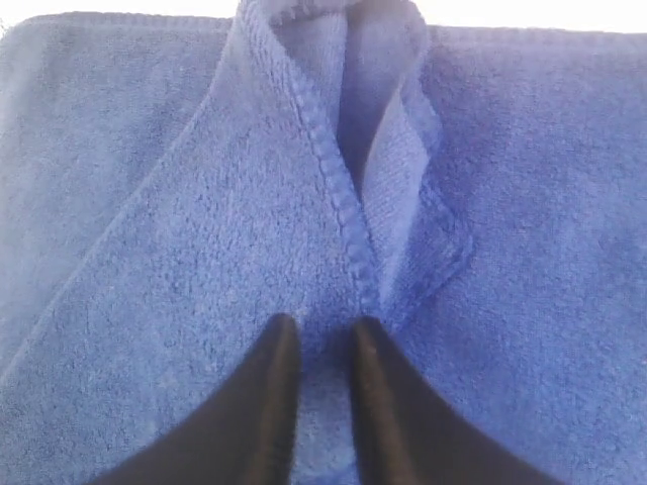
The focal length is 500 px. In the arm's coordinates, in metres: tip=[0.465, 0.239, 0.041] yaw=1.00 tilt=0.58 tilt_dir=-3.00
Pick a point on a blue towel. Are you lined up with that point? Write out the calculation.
Blue towel: at (140, 277)
Spot straight below the gripper: (356, 337)
Error right in the image ≈ -0.076 m
Error up in the image ≈ 0.015 m
Image right, in the arm's axes = (cos(yaw), sin(yaw)) = (cos(1.00), sin(1.00)) = (0.540, 0.841)
Image up, in the arm's axes = (-sin(yaw), cos(yaw)) = (-0.841, 0.540)
Move = error right · image right + error up · image up = -0.076 · (0.540, 0.841) + 0.015 · (-0.841, 0.540) = (-0.054, -0.056) m
Target = tip + move = (0.465, 0.239) + (-0.054, -0.056) = (0.411, 0.183) m
Length of the move = √((-0.054)² + (-0.056)²) = 0.078 m
Lined up (within 0.02 m)? 0.078 ≥ 0.02, so no
